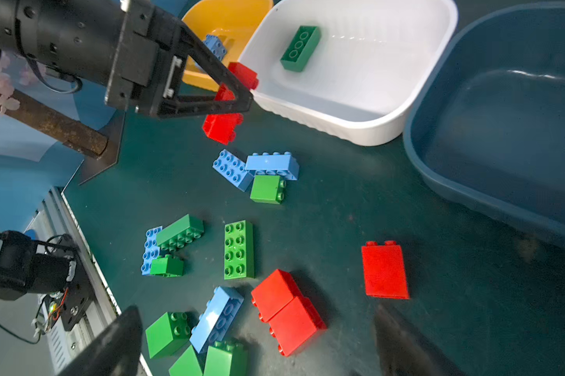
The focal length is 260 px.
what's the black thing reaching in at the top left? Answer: It's a robot gripper.
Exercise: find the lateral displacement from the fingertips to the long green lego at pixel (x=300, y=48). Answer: 7.8 centimeters to the right.
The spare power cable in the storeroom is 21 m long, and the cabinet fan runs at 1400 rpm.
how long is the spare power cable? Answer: The spare power cable is 21 m long.
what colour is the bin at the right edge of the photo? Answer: It's dark blue.
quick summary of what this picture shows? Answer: Red, green and blue toy bricks are scattered on a dark green surface near yellow, white and dark blue bins, with a black robot gripper reaching in from the top left.
